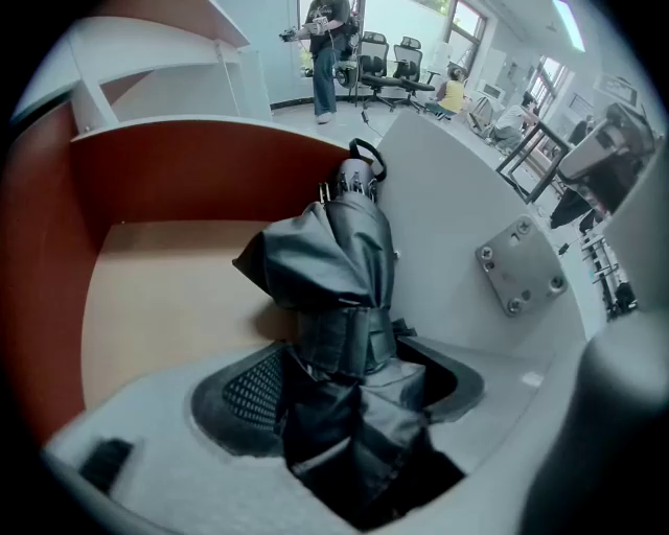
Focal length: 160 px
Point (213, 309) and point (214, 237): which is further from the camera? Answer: Point (214, 237)
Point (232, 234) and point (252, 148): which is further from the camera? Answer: Point (232, 234)
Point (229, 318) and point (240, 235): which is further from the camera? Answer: Point (240, 235)
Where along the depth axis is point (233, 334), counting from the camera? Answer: 98mm
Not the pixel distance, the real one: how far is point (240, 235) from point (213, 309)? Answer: 74mm
